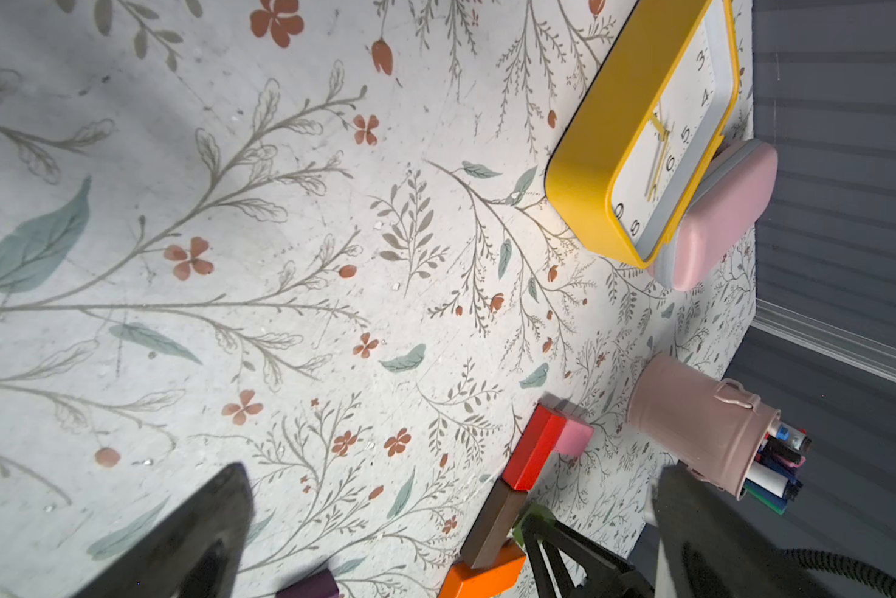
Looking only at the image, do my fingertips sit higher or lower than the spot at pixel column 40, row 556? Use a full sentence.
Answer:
The fingertips are higher in the image.
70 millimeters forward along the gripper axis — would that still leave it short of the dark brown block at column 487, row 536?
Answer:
yes
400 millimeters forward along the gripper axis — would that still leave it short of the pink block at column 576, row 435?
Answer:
no
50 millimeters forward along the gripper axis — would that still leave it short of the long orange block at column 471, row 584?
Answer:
yes
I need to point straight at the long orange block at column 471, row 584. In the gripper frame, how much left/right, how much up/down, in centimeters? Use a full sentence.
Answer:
Aligning the claw with the long orange block at column 471, row 584 in the tool frame takes 1.1 centimeters to the right and 25.3 centimeters down.
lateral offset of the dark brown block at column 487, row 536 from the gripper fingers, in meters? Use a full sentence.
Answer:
Measured sideways from the fingers, the position of the dark brown block at column 487, row 536 is 0.023 meters to the right.
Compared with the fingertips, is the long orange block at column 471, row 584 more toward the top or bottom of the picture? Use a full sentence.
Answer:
The long orange block at column 471, row 584 is closer to the bottom edge than the fingertips.
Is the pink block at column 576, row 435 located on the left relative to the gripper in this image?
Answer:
no
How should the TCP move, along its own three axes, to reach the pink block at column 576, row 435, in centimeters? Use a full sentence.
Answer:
Measured from the fingertips in the gripper's frame, the pink block at column 576, row 435 lies 10.1 centimeters to the right, 19.5 centimeters down and 18.1 centimeters forward.
